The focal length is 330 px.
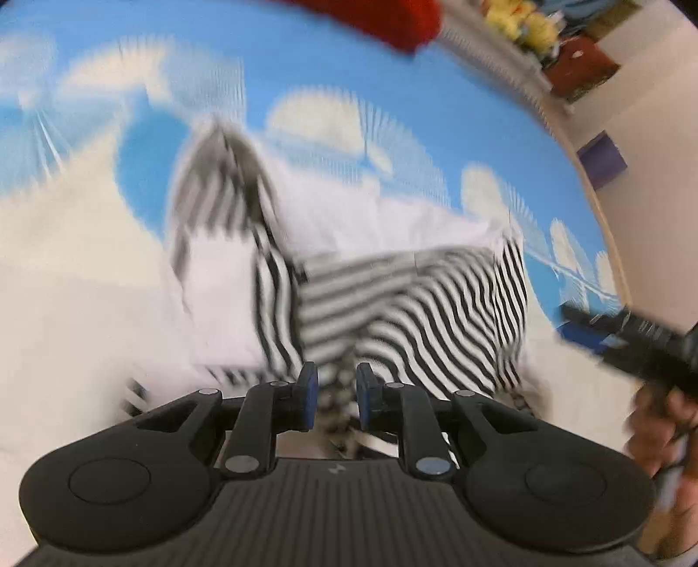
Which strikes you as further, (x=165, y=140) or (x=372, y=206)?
(x=372, y=206)

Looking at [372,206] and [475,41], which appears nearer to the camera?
[372,206]

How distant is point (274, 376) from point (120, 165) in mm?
236

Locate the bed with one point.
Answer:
(65, 270)

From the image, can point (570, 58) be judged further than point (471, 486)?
Yes

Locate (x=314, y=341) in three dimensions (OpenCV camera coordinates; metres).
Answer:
(-0.022, 0.046, 0.261)

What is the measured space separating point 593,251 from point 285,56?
893 millimetres

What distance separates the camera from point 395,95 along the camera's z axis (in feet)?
1.565

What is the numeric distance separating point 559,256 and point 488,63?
33.03 inches

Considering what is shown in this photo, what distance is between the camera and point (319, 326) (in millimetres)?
267

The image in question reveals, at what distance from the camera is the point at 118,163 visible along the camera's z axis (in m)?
0.227

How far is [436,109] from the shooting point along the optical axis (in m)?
0.528

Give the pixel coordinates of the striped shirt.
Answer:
(436, 313)

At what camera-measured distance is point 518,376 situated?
364 millimetres

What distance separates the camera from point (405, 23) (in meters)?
0.474

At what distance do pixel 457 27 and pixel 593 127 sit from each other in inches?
28.93

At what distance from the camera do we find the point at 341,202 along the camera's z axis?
330mm

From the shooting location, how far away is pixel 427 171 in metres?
0.427

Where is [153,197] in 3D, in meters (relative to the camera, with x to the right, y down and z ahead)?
(-0.163, -0.076, 0.236)
